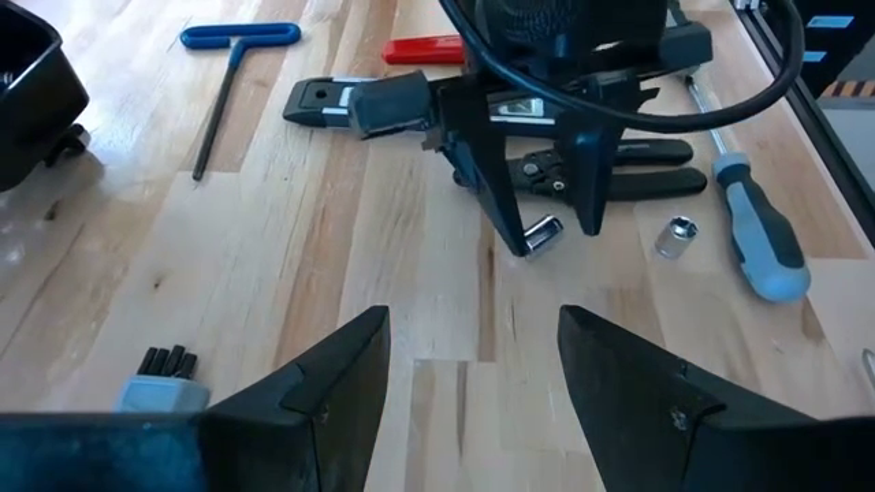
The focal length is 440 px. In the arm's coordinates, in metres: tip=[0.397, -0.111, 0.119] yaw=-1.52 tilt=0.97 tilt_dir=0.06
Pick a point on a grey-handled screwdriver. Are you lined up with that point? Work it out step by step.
Grey-handled screwdriver: pixel (755, 237)
Going straight down, the gripper lands at: (466, 442)
Gap right in the picture: about 0.164 m
Gap up in the picture: about 0.102 m
Picture right, in the arm's axes = (cos(yaw), sin(yaw)) = (cos(-1.52), sin(-1.52)) = (0.051, -0.999)
Picture up, in the arm's axes = (-sin(yaw), cos(yaw)) = (0.999, 0.051)
Move = gap right * picture right + gap up * picture up = 0.164 * (0.051, -0.999) + 0.102 * (0.999, 0.051) = (0.110, -0.159) m
Goal = tip + move = (0.397, -0.111) + (0.110, -0.159) = (0.507, -0.270) m
Distance to move = sqrt(0.110^2 + (-0.159)^2) = 0.193 m
Lined up (within 0.02 m)? 0.193 >= 0.02, so no
